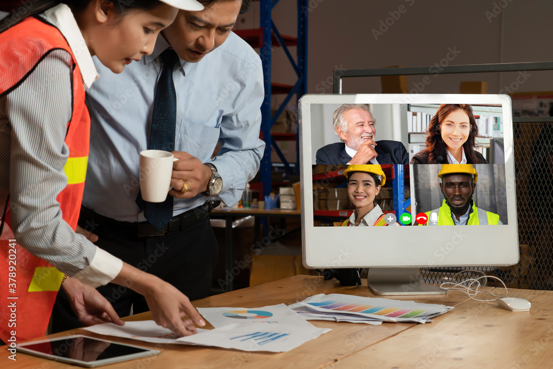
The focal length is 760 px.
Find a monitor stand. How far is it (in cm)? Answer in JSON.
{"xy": [399, 282], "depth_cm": 179.7}
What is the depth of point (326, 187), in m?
1.70
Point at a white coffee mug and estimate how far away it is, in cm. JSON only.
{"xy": [155, 174], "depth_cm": 151.2}
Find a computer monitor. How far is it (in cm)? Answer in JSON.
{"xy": [408, 185], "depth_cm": 169.7}
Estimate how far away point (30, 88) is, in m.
1.23
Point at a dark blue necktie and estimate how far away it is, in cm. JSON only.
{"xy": [163, 134], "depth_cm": 172.0}
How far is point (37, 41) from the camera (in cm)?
124.7
